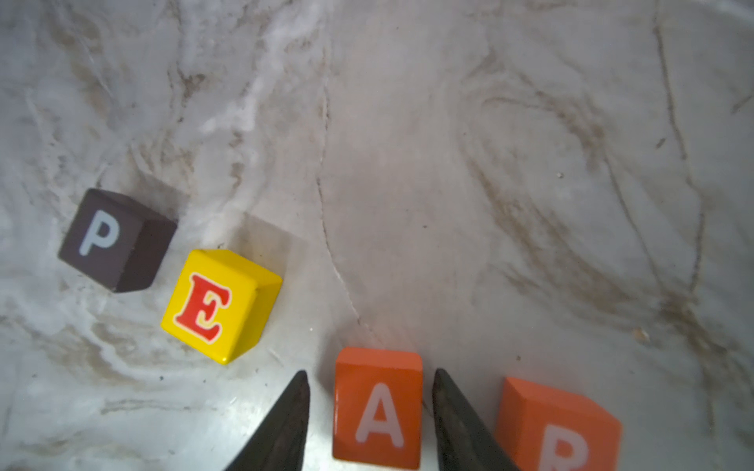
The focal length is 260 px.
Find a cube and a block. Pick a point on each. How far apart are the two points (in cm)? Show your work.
Cube: pixel (226, 291), depth ≈ 8.9 cm
Block: pixel (378, 376), depth ≈ 8.6 cm
Offset in the image plane ≈ 5.7 cm
Depth offset = 8.9 - 8.6 = 0.3 cm
Straight-line distance = sqrt(offset in the image plane^2 + depth offset^2) = sqrt(5.7^2 + 0.3^2) = 5.7 cm
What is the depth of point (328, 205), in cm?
10.7
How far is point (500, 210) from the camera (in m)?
0.10
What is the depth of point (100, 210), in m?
0.10
